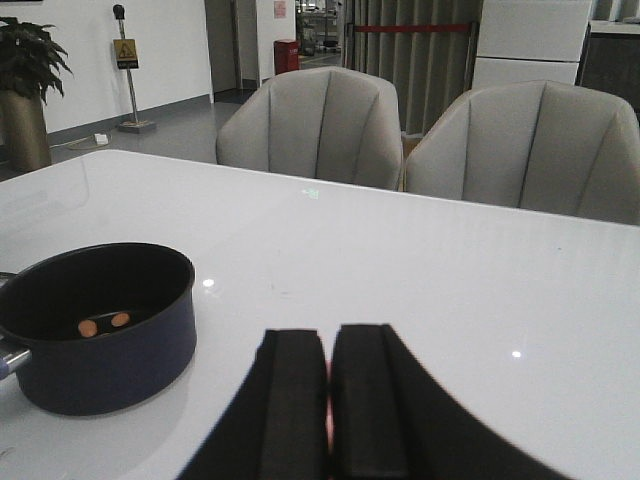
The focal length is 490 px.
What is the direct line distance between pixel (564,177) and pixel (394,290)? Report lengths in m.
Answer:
0.612 m
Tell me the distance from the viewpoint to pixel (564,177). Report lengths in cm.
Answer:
101.7 cm
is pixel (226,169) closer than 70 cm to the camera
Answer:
nope
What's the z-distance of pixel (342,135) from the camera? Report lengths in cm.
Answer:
120.0 cm
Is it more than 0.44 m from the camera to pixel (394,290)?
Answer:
yep
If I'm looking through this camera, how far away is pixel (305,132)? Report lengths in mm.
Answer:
1247 mm
